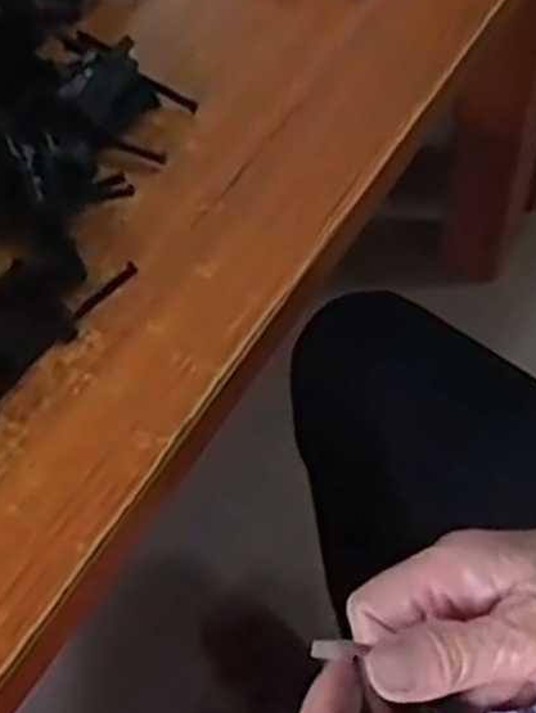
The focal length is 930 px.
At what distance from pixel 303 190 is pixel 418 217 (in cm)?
72.0

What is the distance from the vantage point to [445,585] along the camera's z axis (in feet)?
1.064

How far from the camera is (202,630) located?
3.119 ft

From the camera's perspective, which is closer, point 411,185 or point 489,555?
point 489,555

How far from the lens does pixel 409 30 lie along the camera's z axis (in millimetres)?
555

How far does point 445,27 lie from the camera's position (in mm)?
558

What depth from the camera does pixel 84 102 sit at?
0.502 metres

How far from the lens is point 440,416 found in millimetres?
646

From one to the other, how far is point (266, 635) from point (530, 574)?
66.5cm

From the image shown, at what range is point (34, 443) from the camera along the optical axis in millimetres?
416

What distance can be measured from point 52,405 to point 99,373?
2.5cm

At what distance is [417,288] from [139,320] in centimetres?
81.7

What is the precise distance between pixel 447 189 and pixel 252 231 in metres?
0.733

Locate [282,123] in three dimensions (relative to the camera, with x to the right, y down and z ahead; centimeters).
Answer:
(0.8, -13.0, 51.9)

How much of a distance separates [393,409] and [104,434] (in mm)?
290

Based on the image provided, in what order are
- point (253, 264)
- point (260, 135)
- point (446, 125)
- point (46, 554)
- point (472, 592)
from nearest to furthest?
point (472, 592)
point (46, 554)
point (253, 264)
point (260, 135)
point (446, 125)

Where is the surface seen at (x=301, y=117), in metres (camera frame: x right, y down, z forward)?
(0.019, -0.135, 0.520)

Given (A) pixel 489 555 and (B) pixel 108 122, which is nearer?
(A) pixel 489 555

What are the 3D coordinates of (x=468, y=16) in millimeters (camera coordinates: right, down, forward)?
(123, -209, 559)

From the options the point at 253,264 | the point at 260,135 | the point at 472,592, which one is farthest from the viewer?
the point at 260,135

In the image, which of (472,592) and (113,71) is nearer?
(472,592)

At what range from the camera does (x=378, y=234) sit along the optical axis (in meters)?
1.198

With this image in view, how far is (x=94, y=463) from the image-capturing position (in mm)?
408
